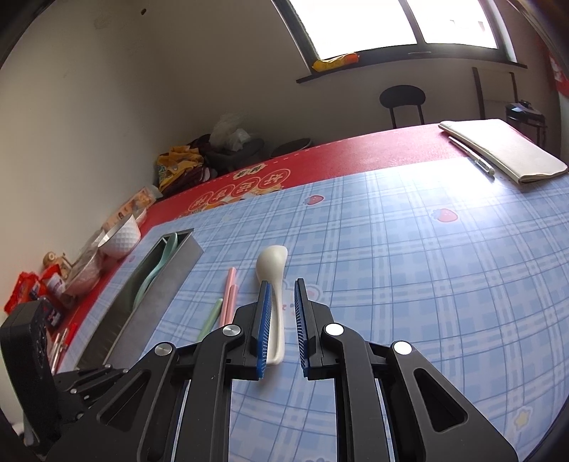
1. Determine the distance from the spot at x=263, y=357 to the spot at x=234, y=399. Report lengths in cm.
around 10.7 cm
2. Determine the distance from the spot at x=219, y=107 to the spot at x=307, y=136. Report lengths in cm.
around 58.0 cm
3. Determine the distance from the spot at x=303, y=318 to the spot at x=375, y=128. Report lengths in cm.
around 122.6 cm
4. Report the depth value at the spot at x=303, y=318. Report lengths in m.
around 0.088 m
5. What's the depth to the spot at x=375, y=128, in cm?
around 101.3 cm
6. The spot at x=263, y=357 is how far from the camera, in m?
around 0.071 m
